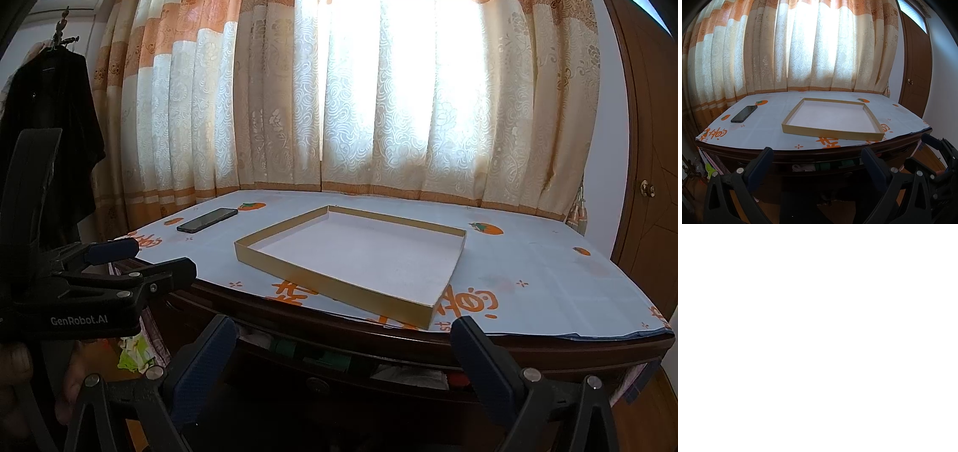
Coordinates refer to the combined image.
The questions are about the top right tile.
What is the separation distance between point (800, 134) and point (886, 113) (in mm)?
428

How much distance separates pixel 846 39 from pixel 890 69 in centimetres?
46.3

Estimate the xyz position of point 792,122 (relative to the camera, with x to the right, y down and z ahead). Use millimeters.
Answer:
(-89, 19, 369)

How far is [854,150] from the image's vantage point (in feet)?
0.844

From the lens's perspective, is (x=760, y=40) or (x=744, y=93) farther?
(x=744, y=93)

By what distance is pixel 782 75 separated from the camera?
2.196 feet

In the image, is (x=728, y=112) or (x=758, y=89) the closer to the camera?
(x=728, y=112)

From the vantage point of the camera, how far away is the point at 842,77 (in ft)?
2.376

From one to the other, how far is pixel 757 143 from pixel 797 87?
0.560 m

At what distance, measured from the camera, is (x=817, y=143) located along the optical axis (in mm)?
277

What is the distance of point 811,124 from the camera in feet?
1.191

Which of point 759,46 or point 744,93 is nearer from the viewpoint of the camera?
point 759,46

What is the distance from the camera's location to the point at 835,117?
0.406 m

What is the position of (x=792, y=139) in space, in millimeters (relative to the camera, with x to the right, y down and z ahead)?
(-71, 61, 290)

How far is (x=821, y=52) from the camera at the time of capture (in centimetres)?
61.0

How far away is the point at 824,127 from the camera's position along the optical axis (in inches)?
13.70

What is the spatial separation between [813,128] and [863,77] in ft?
2.181

